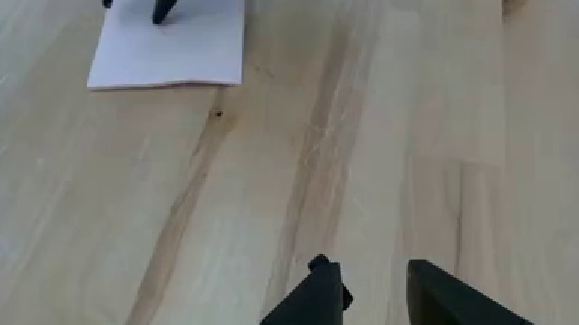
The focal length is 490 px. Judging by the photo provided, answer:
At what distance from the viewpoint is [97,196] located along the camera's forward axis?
20.9 centimetres

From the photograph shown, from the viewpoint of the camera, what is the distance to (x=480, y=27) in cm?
26.9

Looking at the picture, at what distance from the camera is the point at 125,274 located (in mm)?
188

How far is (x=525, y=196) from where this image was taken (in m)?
0.204

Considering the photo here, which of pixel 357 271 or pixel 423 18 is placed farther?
pixel 423 18

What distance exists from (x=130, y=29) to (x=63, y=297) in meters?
0.148

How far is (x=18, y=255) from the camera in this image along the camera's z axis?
0.194 m

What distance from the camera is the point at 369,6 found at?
28.0cm

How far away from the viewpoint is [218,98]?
0.240 meters

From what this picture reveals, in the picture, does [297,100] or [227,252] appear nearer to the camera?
[227,252]

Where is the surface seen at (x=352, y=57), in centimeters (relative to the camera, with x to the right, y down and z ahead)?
(3.3, -5.4, 25.6)

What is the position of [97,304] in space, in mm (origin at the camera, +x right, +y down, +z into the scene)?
(-71, 53, 181)

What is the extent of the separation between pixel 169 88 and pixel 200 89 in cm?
1.5

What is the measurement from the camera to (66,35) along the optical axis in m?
0.268

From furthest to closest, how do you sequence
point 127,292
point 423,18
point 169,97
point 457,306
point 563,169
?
point 423,18 > point 169,97 > point 563,169 > point 127,292 > point 457,306

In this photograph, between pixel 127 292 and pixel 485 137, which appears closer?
pixel 127 292

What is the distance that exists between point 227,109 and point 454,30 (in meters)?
0.133

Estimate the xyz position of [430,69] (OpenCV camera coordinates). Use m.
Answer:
(0.073, -0.048, 0.250)

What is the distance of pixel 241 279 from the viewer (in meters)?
0.186

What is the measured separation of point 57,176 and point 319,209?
11.3cm

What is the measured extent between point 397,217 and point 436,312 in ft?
0.396

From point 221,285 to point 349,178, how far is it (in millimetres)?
71

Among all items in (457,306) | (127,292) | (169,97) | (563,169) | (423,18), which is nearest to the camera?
(457,306)
